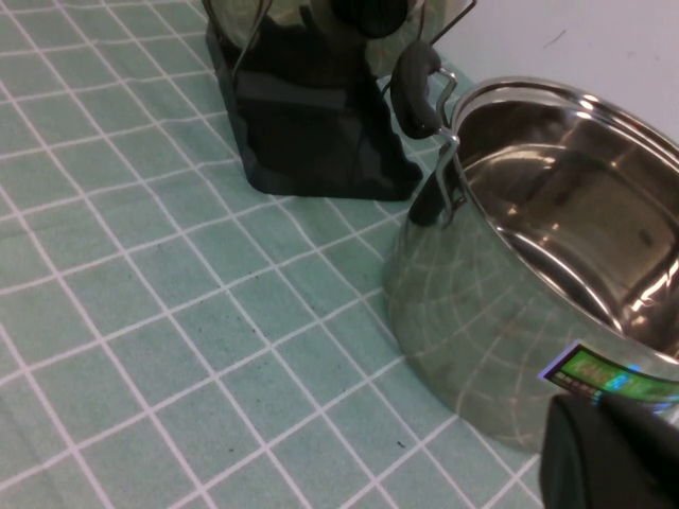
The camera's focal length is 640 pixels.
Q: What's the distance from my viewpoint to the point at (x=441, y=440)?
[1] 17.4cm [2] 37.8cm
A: 2
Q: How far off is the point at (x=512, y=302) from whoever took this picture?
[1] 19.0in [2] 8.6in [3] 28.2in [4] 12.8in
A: 4
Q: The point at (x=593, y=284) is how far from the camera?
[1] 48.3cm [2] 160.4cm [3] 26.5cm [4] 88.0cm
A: 1
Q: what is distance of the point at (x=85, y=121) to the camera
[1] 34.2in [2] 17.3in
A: 2
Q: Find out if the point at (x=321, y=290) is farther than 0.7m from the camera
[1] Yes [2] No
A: 2
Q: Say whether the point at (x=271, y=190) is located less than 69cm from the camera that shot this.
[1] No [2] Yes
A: 2
